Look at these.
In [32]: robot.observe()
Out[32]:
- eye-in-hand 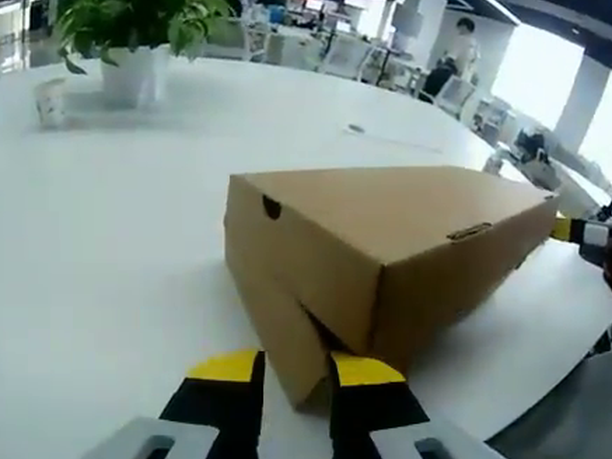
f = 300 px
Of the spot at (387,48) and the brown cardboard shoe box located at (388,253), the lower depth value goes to the brown cardboard shoe box located at (388,253).
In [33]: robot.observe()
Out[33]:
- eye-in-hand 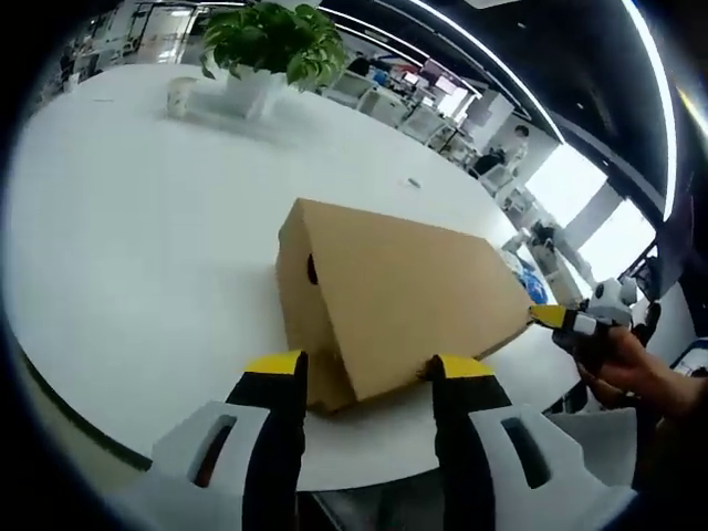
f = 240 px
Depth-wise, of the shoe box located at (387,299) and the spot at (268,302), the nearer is the shoe box located at (387,299).
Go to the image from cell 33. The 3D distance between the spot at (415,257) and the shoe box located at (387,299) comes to 6.1 cm.
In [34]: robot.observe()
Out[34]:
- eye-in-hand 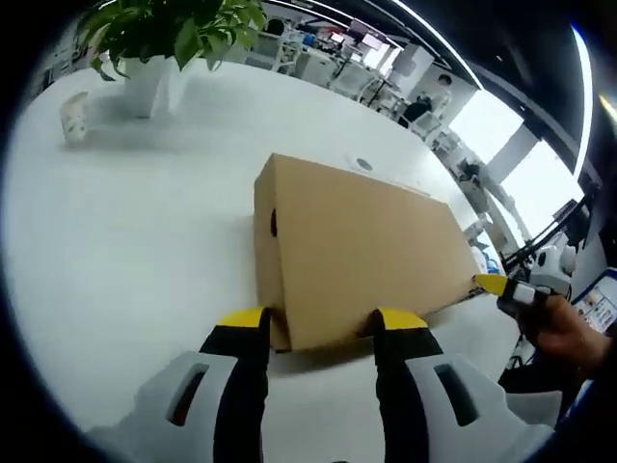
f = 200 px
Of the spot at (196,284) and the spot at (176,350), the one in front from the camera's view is the spot at (176,350).
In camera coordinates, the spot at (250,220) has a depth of 23.2 cm.
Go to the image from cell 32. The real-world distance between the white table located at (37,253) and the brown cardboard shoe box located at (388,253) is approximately 30.4 cm.
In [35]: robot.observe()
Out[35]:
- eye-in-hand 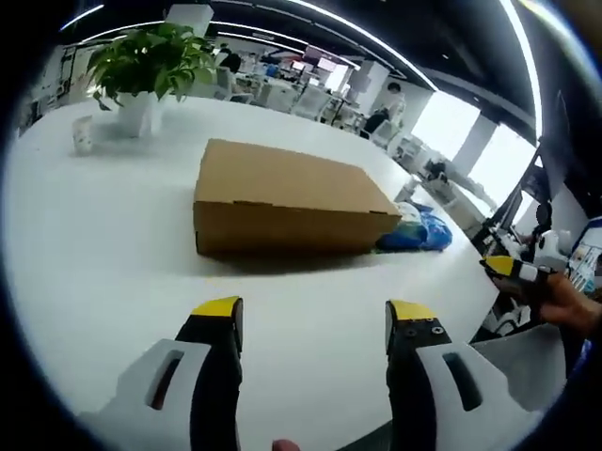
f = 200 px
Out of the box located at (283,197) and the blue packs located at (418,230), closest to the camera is the box.
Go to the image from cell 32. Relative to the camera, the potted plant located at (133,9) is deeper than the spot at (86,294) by 13.1 cm.
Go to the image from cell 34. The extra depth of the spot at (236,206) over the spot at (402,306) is 10.2 cm.
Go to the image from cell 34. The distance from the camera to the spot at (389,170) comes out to 49.2 cm.
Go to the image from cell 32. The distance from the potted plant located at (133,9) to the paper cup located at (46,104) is 22.3 cm.
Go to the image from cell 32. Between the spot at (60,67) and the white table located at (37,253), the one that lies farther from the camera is the spot at (60,67).
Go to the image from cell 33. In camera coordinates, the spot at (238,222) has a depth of 24.5 cm.
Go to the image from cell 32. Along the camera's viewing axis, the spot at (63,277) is 19.4 cm out.
